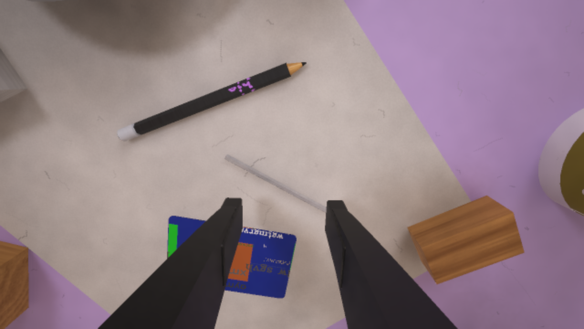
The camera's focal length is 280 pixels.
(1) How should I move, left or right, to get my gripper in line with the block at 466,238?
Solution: right
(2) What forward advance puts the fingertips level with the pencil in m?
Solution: 0.025
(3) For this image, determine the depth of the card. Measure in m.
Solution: 0.191
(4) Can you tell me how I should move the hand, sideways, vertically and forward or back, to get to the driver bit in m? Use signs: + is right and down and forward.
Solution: (-0.006, -0.007, 0.030)
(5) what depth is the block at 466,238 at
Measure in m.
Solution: 0.160
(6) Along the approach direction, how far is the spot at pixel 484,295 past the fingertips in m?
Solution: 0.032
